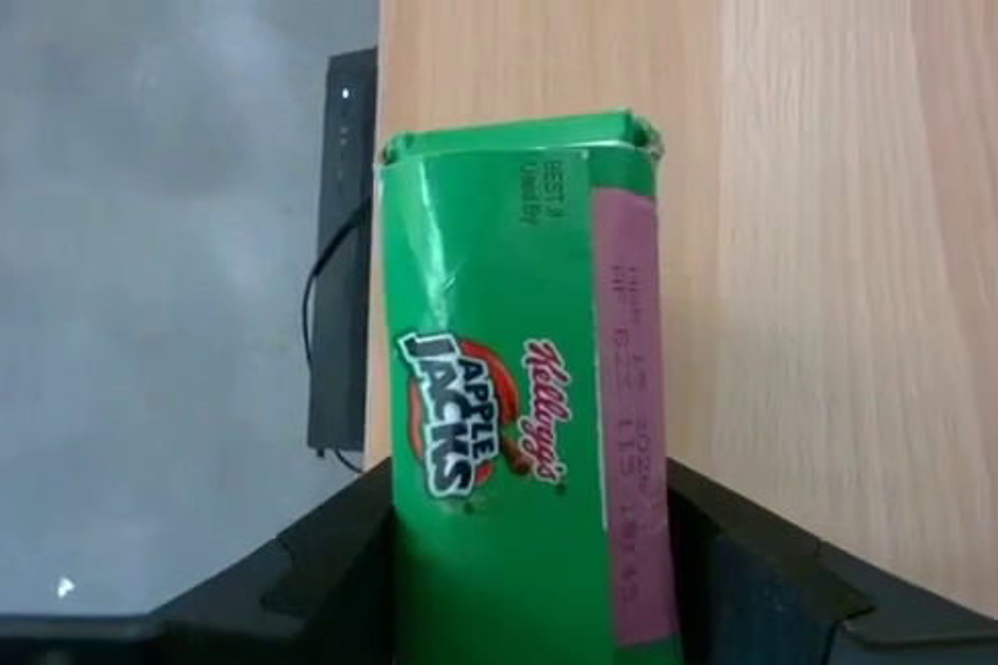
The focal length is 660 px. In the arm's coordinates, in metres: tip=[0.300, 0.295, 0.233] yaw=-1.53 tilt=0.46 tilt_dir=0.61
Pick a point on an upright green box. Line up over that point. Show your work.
Upright green box: pixel (521, 398)
Where the gripper would land: (537, 487)
Gap right in the picture ≈ 0.005 m, ignoring height (the point only appears left of the landing spot because of the viewpoint)
Gap up in the picture ≈ 0.015 m
Picture right, in the arm's axes = (cos(yaw), sin(yaw)) = (cos(-1.53), sin(-1.53)) = (0.041, -0.999)
Picture up, in the arm's axes = (-sin(yaw), cos(yaw)) = (0.999, 0.041)
Move = gap right * picture right + gap up * picture up = 0.005 * (0.041, -0.999) + 0.015 * (0.999, 0.041) = (0.015, -0.004) m
Target = tip + move = (0.300, 0.295) + (0.015, -0.004) = (0.315, 0.291) m
Distance to move = sqrt(0.015^2 + (-0.004)^2) = 0.016 m
Already lined up (within 0.02 m)? 0.016 < 0.02, so yes
